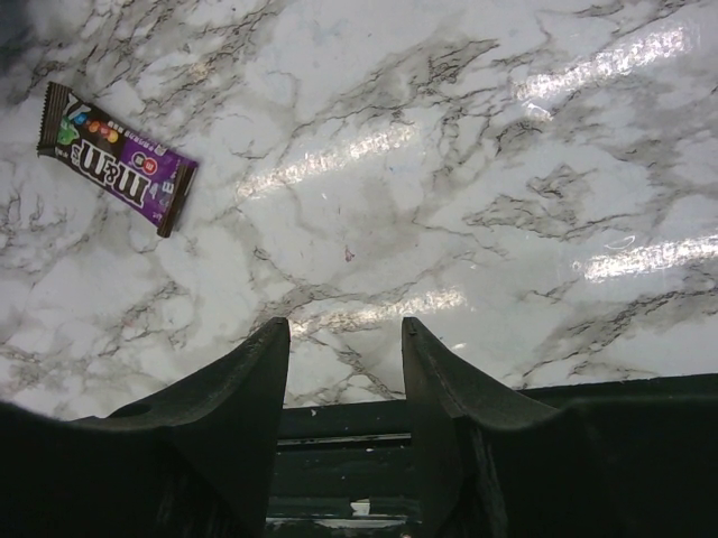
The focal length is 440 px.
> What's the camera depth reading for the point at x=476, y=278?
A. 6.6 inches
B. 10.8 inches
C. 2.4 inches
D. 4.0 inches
B. 10.8 inches
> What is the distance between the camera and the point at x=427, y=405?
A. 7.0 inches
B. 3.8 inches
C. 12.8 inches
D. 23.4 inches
B. 3.8 inches
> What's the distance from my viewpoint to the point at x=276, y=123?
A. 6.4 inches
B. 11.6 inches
B. 11.6 inches
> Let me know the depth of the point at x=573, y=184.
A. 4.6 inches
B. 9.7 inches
B. 9.7 inches
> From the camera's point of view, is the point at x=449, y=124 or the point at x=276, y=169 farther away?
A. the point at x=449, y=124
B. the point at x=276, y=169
B. the point at x=276, y=169
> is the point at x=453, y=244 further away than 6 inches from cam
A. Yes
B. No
A. Yes
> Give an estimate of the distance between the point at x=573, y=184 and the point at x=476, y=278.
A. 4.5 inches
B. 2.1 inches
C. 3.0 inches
C. 3.0 inches
